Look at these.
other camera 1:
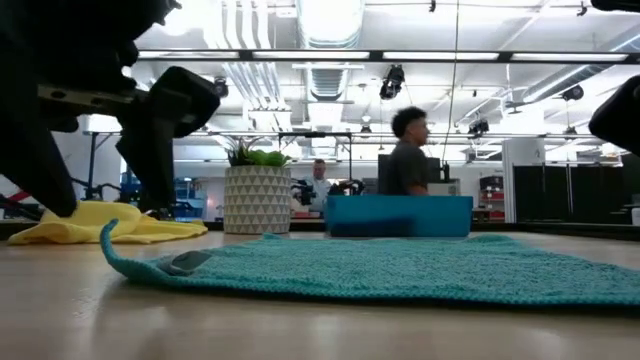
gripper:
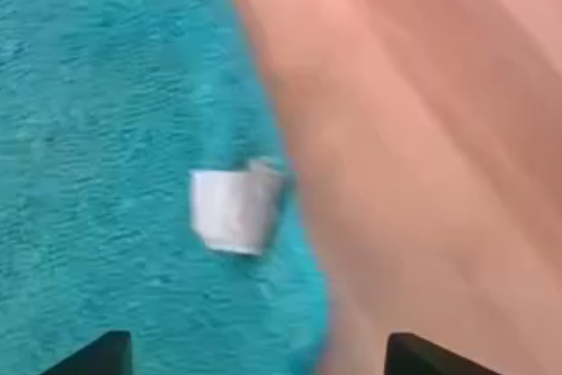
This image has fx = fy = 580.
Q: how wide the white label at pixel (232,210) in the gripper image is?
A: 2.3 cm
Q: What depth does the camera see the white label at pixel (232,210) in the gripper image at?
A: 15.4 cm
